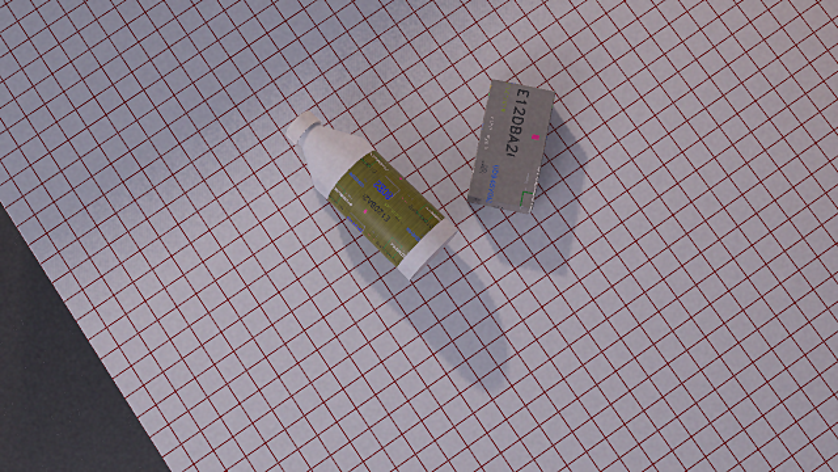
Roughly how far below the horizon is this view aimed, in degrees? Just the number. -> 84
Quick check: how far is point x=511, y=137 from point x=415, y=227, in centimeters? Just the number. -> 12
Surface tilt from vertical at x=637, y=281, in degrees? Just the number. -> 90
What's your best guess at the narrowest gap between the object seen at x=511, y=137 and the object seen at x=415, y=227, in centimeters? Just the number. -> 3
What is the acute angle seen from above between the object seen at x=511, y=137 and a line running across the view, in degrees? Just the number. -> 78
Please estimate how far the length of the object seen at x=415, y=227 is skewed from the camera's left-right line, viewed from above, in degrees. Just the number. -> 44
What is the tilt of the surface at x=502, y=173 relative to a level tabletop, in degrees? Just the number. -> 0
